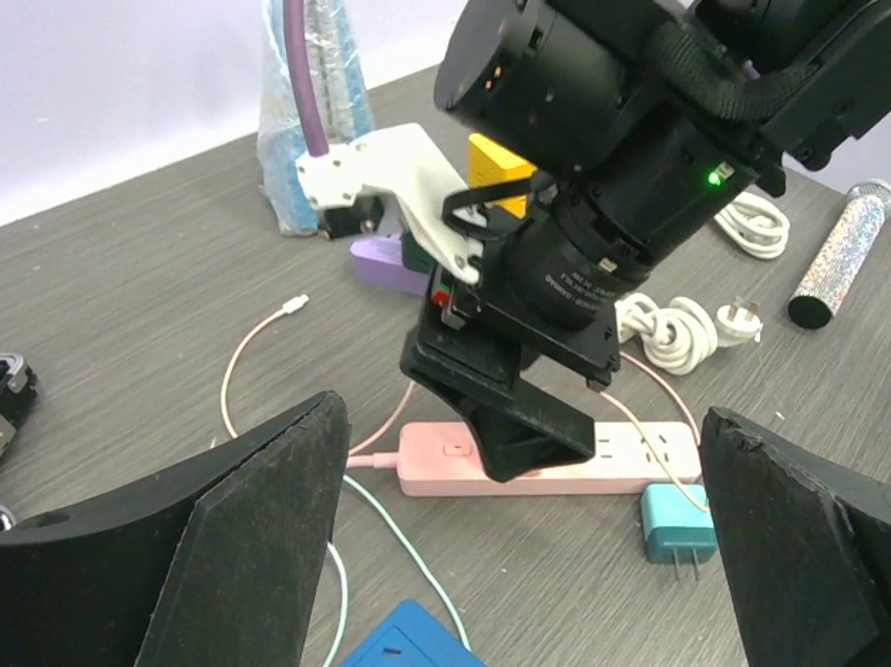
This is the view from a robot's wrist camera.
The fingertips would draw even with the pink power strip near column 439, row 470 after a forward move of 11.1 cm.
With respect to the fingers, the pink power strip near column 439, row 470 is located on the left.
